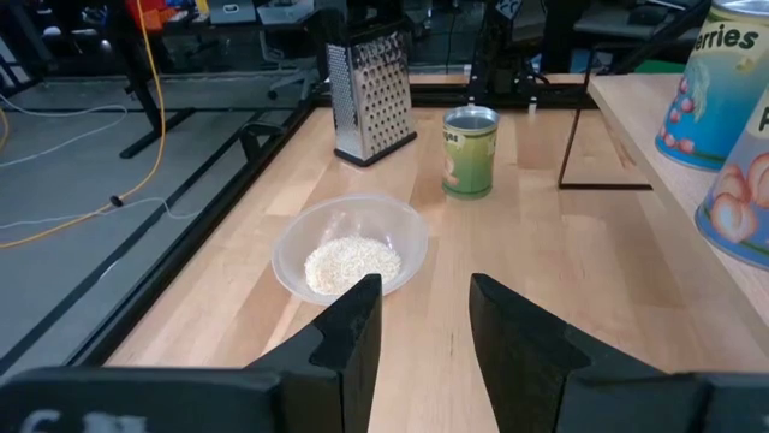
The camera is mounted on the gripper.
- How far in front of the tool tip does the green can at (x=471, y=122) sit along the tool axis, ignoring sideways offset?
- 39.7 cm
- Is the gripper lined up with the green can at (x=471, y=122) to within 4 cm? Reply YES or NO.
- NO
